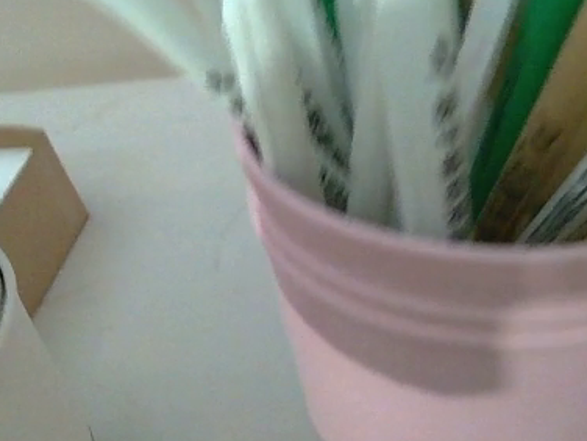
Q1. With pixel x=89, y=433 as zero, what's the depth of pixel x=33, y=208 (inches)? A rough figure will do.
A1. 4 inches

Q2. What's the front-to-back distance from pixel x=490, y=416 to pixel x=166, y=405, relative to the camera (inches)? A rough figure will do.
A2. 6 inches

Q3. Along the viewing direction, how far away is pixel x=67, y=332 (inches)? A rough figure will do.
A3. 12 inches

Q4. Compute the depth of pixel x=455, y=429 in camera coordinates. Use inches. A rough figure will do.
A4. 5 inches

